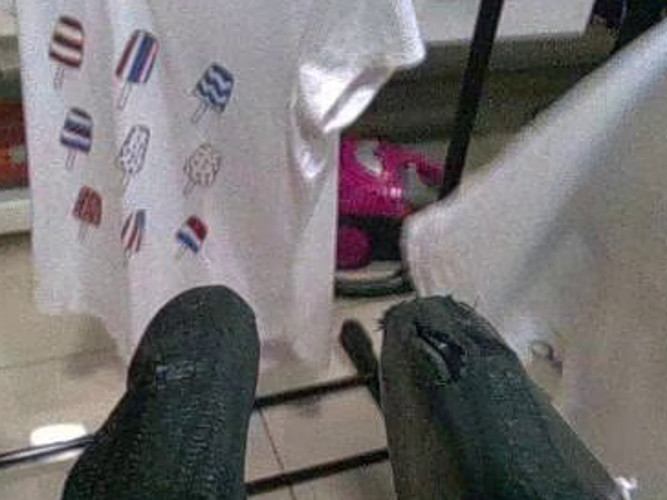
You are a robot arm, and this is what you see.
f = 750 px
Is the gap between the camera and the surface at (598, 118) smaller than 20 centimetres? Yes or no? no
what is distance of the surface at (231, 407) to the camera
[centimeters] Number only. 7.0
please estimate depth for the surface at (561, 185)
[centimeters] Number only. 38.3
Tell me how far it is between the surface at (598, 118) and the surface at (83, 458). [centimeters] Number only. 33.6
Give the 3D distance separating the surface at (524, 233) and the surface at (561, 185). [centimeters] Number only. 3.1
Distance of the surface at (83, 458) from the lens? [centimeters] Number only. 6.9
